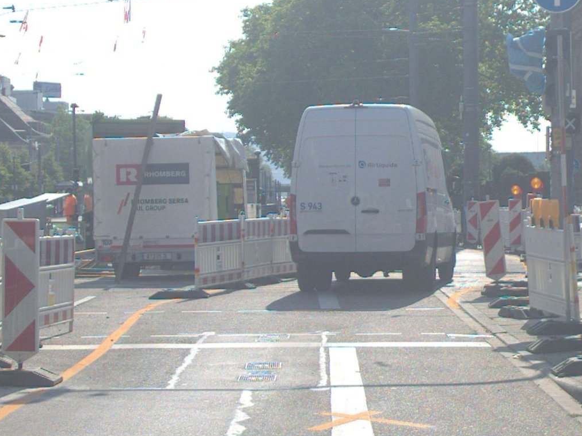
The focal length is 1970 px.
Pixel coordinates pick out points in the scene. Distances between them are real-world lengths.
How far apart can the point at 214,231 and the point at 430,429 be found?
21.3 metres

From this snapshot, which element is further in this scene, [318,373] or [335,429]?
[318,373]

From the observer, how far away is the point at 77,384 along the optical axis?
591 inches

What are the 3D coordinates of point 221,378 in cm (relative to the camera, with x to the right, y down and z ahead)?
(-54, 125, 1550)

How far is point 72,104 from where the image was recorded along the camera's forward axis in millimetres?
15492

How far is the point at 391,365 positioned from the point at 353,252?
1052 centimetres

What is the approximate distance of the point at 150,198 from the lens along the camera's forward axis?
109 ft

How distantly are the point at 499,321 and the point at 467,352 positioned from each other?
3.82 m

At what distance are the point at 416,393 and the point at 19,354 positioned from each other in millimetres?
4287

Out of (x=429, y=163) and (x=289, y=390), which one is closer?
(x=289, y=390)

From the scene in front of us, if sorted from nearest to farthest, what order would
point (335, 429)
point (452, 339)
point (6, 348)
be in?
1. point (335, 429)
2. point (6, 348)
3. point (452, 339)

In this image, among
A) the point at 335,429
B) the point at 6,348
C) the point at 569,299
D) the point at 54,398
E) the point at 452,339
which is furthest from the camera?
the point at 569,299

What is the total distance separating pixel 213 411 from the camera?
13219 mm

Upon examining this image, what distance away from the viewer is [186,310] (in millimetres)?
23566

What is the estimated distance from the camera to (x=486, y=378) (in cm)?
1540

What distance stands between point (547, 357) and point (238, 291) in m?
11.2

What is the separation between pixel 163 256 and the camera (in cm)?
3354

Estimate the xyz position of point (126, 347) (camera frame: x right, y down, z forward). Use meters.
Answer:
(-1.53, 1.20, 18.47)

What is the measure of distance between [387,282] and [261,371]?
536 inches

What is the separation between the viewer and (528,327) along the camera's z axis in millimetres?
20480

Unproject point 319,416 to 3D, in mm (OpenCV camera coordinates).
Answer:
(188, 1284, 12835)

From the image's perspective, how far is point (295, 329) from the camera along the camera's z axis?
2053 cm
